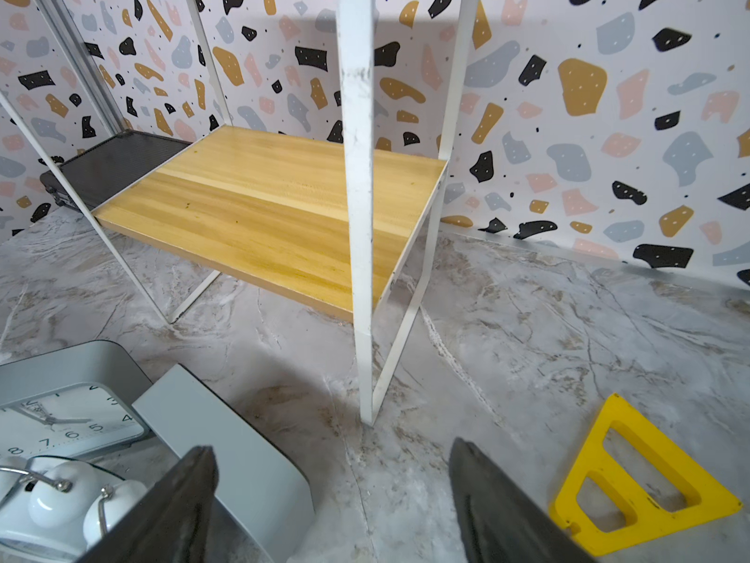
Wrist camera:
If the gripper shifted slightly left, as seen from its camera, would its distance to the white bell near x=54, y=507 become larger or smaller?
smaller

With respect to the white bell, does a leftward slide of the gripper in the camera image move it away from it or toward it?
toward it

